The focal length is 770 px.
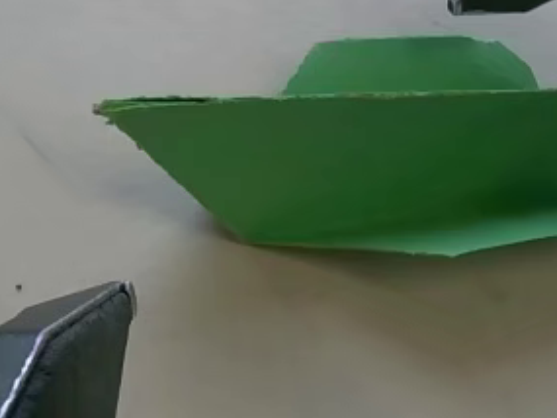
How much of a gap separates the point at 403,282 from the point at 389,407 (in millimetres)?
36

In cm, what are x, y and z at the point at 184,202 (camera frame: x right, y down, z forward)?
(-2.2, -0.1, 18.3)

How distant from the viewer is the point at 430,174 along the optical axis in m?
0.182

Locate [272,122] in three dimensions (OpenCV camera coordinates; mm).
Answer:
(-1, -17, 157)

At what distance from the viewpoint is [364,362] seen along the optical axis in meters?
0.161

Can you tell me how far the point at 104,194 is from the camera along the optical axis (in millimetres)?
178

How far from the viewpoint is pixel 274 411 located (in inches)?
5.85

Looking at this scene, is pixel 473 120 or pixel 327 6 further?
pixel 327 6

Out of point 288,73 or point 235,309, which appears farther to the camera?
point 288,73

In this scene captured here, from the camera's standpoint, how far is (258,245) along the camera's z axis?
181 millimetres

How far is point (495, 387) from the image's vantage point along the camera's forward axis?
0.162m

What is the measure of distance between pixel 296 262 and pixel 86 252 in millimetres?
46

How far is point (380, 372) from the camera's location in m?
0.160

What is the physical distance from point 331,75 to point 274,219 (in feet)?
0.178

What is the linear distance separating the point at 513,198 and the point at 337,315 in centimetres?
6.3

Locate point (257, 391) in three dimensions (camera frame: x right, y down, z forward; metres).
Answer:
(-0.004, 0.036, 0.151)

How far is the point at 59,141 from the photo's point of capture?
18.5cm

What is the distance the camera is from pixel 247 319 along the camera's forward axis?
16.3cm

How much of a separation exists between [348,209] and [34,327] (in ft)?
0.366

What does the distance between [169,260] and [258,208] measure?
2.3cm

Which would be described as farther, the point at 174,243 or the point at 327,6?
the point at 327,6
